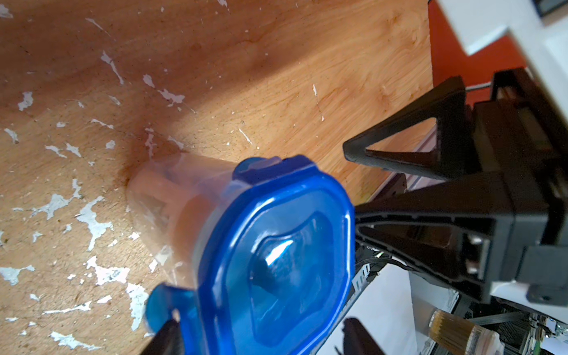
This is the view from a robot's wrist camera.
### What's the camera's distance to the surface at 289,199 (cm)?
It's 11.0 cm away.

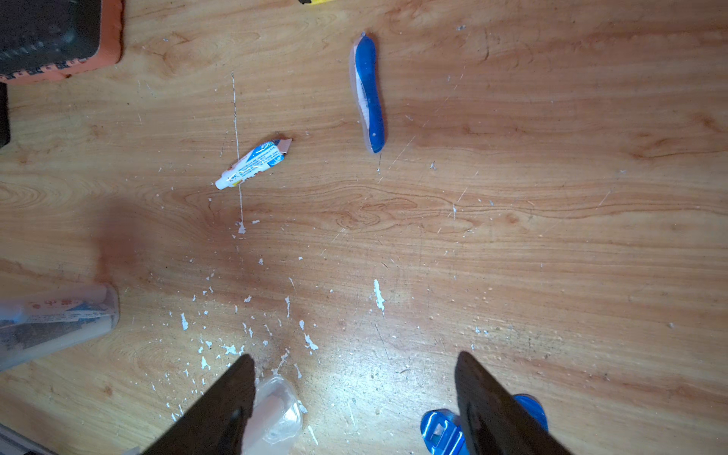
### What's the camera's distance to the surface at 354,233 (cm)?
It's 25.9 cm away.

